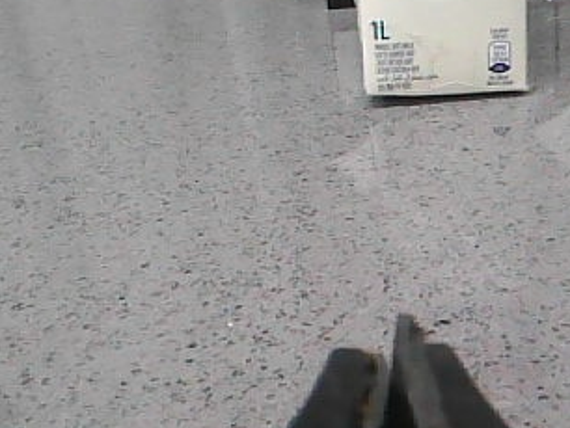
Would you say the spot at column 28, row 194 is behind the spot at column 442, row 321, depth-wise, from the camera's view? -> Yes
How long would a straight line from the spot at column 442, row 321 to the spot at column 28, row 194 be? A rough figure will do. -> 8in
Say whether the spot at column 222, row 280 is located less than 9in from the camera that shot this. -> No
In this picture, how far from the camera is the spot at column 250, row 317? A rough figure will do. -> 11in
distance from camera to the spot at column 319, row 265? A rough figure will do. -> 12in
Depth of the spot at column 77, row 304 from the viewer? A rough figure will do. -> 12in
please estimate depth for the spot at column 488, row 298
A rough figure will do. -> 10in
